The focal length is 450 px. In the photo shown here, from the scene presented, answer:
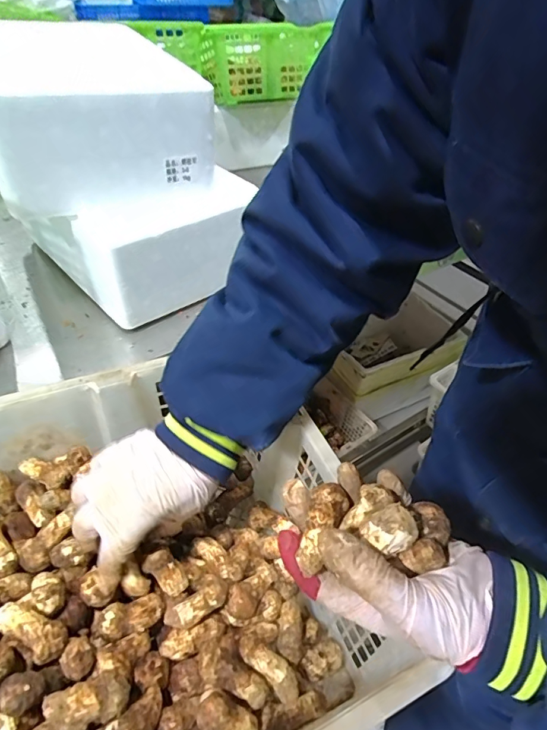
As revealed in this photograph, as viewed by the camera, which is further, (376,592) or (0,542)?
(0,542)

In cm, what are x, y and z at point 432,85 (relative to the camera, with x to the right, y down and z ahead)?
(7.9, -13.7, 22.6)

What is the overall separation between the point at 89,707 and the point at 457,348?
132.3 centimetres

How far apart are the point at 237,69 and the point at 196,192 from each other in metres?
0.378

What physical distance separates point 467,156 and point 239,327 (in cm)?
18.1

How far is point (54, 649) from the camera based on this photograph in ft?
1.037

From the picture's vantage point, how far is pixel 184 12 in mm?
1734

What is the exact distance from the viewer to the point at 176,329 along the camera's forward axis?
1.872 feet

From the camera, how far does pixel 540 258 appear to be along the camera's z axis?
0.198 meters

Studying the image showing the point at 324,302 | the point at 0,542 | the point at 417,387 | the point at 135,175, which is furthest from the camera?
the point at 417,387

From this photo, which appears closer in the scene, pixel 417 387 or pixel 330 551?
pixel 330 551

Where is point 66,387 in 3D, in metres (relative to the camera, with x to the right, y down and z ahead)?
(-0.198, 0.023, 0.429)

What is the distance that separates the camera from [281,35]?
2.638 feet

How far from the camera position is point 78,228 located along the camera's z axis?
1.653ft

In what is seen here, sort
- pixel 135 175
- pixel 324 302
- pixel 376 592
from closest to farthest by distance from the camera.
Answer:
1. pixel 376 592
2. pixel 324 302
3. pixel 135 175

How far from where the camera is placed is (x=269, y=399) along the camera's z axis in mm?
344

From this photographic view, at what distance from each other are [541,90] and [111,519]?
356 millimetres

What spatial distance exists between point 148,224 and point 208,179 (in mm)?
89

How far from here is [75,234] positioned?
0.510 metres

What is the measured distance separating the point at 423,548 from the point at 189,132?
0.462 metres

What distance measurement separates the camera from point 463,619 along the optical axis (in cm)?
22.7

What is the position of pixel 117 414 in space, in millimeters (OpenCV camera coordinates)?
(-161, 52, 460)

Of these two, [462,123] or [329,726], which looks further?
[329,726]
